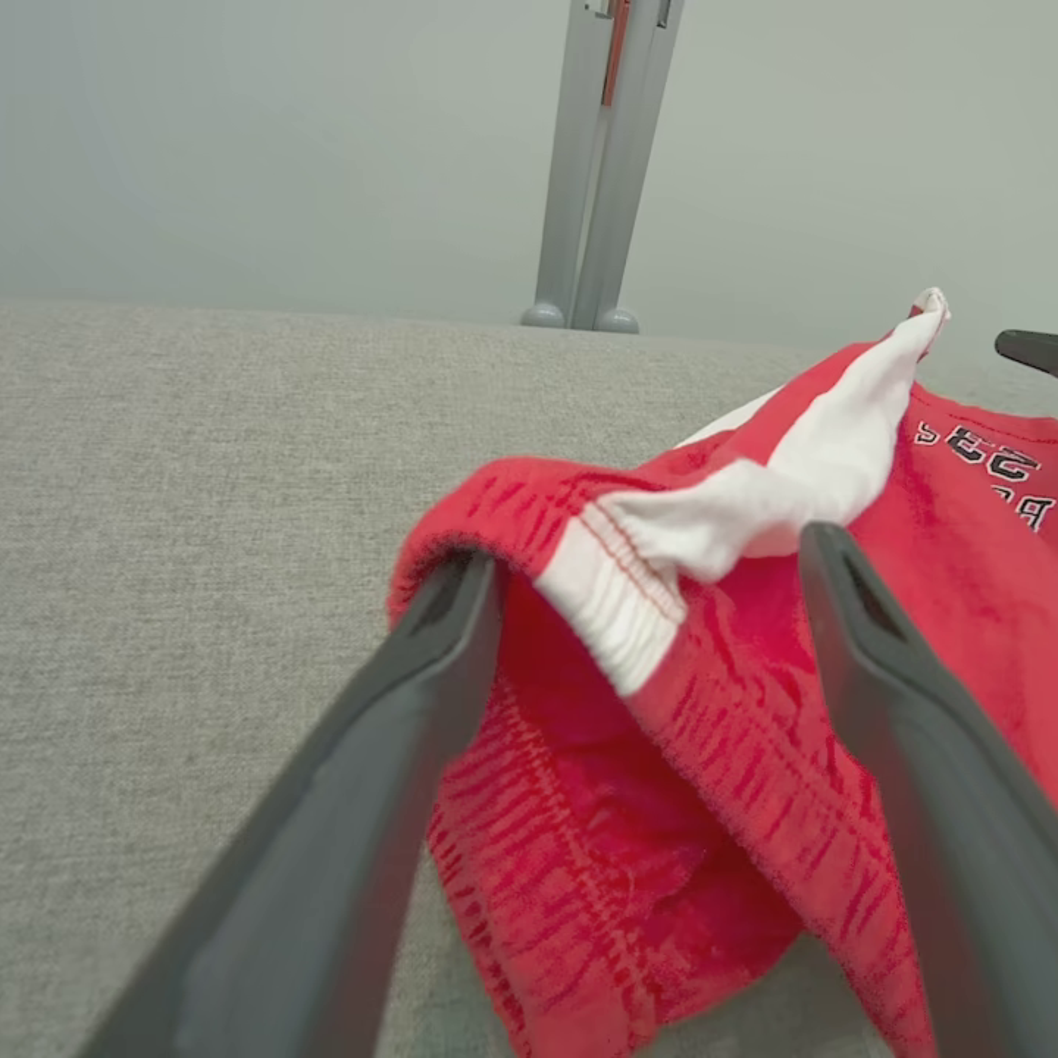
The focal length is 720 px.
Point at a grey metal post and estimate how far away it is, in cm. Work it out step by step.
Pixel: (598, 147)
Endpoints: (551, 155), (647, 169)
Apparent size = √((647 − 551)² + (169 − 155)²) = 97 px
True size ≈ 7.8 cm
Distance from the camera = focal length × true size ÷ apparent size = 720 × 7.8 ÷ 97 = 57.9 cm
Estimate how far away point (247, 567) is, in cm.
19.2
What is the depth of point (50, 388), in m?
0.236
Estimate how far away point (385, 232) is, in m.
0.575
